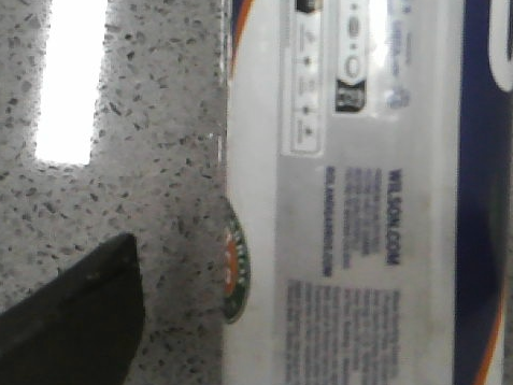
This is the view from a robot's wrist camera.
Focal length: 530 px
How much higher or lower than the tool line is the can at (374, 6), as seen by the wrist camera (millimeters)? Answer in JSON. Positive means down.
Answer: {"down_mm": -59}
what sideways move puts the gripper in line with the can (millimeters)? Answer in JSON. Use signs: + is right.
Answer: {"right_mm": 5}
